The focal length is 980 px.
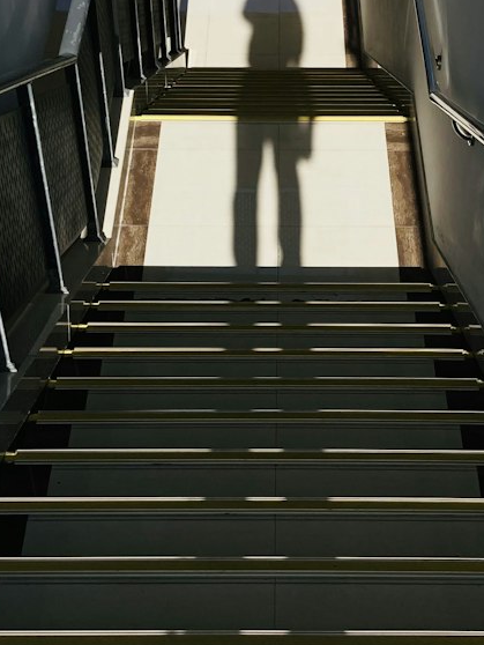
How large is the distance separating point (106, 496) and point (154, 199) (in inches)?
117

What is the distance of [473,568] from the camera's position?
7.59 ft

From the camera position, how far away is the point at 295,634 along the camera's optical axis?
2068 millimetres

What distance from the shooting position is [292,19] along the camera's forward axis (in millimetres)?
10748

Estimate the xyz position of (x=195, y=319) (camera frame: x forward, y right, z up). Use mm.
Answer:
(4079, -190, 14)

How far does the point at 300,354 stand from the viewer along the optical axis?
361 centimetres

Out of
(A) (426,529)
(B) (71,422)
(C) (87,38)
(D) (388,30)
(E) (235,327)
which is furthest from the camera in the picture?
(D) (388,30)

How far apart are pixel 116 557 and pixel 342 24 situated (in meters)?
9.23

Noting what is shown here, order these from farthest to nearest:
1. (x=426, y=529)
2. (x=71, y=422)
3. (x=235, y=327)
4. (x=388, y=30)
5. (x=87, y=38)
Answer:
(x=388, y=30)
(x=87, y=38)
(x=235, y=327)
(x=71, y=422)
(x=426, y=529)

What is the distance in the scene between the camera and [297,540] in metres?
2.52

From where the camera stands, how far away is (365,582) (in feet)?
7.61

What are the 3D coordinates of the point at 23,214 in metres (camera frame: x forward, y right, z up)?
(3.43, -0.76, 0.38)

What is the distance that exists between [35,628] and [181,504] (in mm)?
477

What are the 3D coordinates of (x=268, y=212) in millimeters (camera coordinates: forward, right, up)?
(5292, 147, 602)

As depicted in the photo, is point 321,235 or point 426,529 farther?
point 321,235

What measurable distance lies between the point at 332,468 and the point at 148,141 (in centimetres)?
347

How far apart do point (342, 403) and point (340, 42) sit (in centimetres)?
784

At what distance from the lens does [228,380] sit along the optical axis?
334 cm

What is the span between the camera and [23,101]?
3424mm

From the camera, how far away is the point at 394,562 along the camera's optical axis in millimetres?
2321

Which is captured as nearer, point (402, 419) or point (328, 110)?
point (402, 419)

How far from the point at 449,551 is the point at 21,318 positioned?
1671 millimetres

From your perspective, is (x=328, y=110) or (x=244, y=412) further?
(x=328, y=110)
